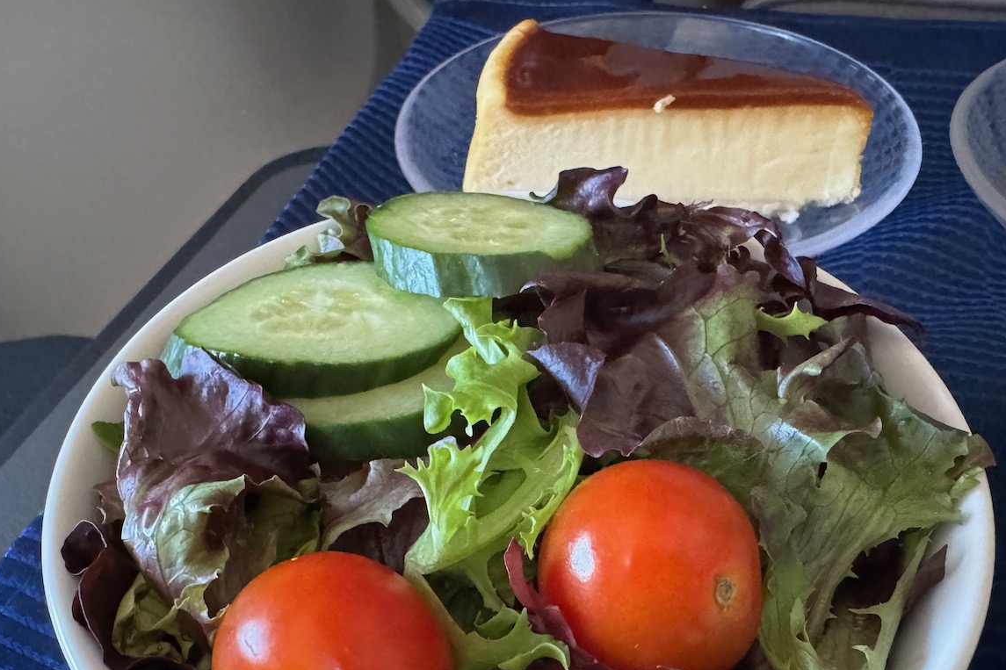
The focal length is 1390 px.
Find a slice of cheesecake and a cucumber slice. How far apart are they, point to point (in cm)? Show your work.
Slice of cheesecake: at (662, 124), depth ≈ 34.2 cm
Cucumber slice: at (319, 332), depth ≈ 21.7 cm
Gap in the image plane ≈ 9.0 cm
Depth gap = 34.2 - 21.7 = 12.5 cm
Total distance = √(gap in the image plane² + depth gap²) = √(9.0² + 12.5²) = 15.4 cm
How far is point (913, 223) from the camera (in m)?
0.321
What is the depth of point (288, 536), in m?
0.205
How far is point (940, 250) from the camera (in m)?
0.312
